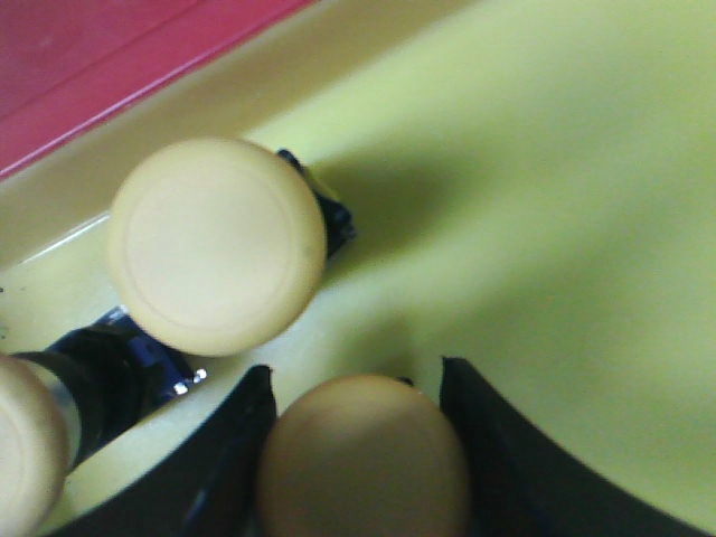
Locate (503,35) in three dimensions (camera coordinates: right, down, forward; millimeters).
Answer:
(45, -67, 168)

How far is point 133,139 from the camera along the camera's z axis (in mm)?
152

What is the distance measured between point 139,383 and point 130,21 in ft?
0.366

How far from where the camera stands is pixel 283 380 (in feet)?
0.562

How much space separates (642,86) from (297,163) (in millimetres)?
108

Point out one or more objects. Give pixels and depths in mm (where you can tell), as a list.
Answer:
- red tray (101, 50)
- yellow button (364, 459): 89 mm
- yellow tray (581, 201): 166 mm

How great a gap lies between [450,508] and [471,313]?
0.282 ft

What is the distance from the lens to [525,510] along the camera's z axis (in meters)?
0.067

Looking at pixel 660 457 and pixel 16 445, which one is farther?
pixel 660 457

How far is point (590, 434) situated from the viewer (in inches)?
6.53

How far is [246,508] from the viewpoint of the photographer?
88mm

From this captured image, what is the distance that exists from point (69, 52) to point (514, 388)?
0.173m

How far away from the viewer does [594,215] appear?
16.6 cm

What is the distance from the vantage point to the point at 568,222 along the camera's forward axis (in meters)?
0.166

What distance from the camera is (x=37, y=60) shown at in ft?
0.576

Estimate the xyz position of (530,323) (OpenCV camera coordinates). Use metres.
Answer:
(0.053, 0.021, 0.167)

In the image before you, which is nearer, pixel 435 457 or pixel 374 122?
pixel 435 457

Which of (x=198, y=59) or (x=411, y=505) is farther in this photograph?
(x=198, y=59)
